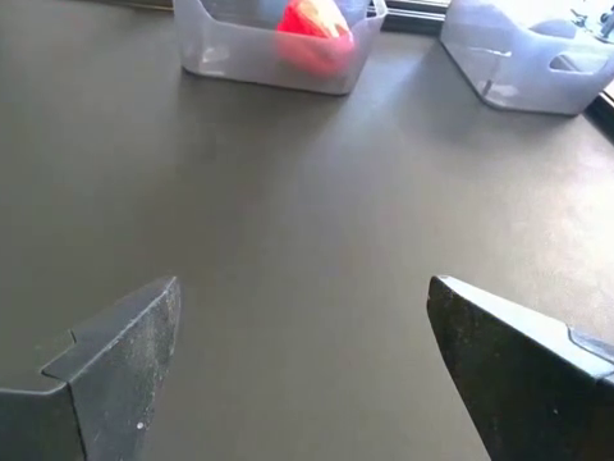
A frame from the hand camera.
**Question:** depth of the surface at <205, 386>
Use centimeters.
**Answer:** 20.0 centimeters

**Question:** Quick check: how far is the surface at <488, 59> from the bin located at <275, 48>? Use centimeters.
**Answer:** 22.1 centimeters

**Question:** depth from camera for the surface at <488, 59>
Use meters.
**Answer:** 0.430 meters

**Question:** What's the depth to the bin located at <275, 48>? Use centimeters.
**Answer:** 35.8 centimeters

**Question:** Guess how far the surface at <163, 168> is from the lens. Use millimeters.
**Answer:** 293 millimeters

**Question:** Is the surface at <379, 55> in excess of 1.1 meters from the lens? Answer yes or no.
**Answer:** no

